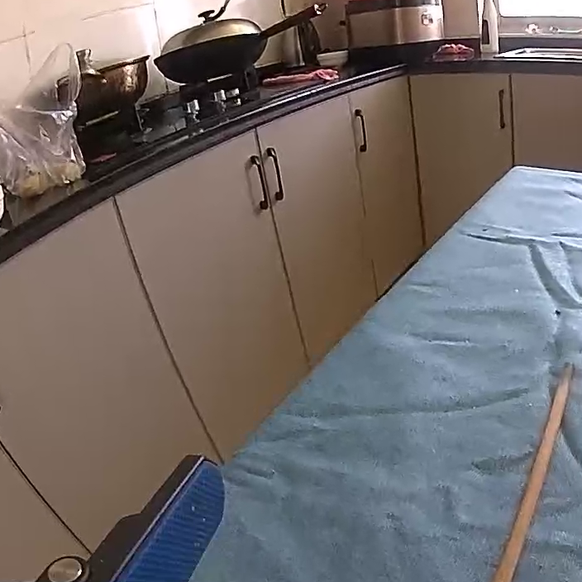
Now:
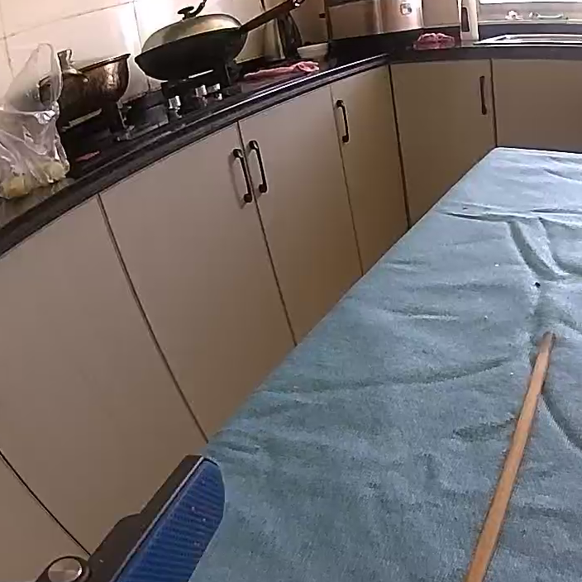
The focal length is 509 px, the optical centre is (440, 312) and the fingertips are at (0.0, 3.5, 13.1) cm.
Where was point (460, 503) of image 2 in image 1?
[477, 537]
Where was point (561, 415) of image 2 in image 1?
[579, 449]
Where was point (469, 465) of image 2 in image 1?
[487, 498]
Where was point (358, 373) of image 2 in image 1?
[377, 399]
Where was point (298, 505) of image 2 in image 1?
[315, 534]
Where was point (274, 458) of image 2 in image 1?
[290, 484]
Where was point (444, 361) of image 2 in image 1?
[463, 390]
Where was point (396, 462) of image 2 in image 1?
[414, 493]
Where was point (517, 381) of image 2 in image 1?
[536, 413]
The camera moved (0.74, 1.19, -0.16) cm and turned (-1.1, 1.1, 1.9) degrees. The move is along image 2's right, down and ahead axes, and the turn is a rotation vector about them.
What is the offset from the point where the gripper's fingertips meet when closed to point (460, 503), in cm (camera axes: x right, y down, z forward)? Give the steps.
Same point in image 1: (477, 537)
Lens distortion: too large to triangulate
Depth ≈ 23.0 cm
Right of the camera ≈ 0.9 cm
Down from the camera ≈ 9.0 cm
From the fingertips = (right, down, depth) - fingertips = (0.9, 9.0, 23.0) - (0.0, 3.5, 13.1) = (0.9, 5.5, 9.9) cm
If I closed now, would that point be between the fingertips? no
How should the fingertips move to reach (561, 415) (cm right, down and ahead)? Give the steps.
Same point in image 1: (579, 449)
Lens distortion: too large to triangulate
Depth ≈ 27.2 cm
Right of the camera ≈ 6.7 cm
Down from the camera ≈ 5.7 cm
From the fingertips = (right, down, depth) - fingertips = (6.7, 5.7, 27.2) - (0.0, 3.5, 13.1) = (6.7, 2.2, 14.1) cm
If I closed now, would that point be between the fingertips? no
